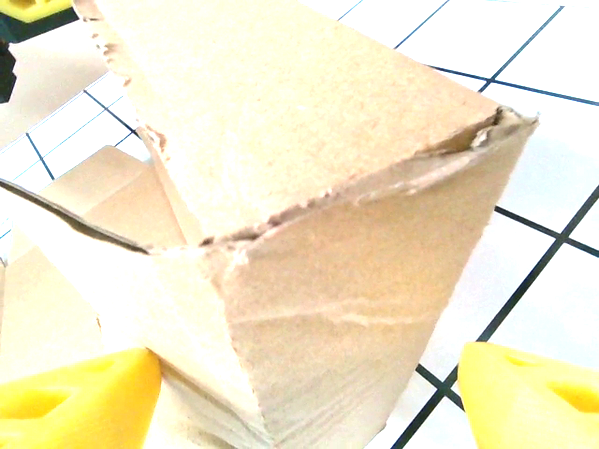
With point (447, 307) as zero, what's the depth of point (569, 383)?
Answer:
approximately -12.0 cm
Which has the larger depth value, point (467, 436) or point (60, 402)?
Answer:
point (467, 436)
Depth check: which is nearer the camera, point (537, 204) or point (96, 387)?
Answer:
point (96, 387)
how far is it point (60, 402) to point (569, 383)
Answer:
approximately 9.7 cm
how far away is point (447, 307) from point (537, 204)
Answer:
approximately 8.0 cm
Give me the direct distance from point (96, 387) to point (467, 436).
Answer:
approximately 15.1 cm
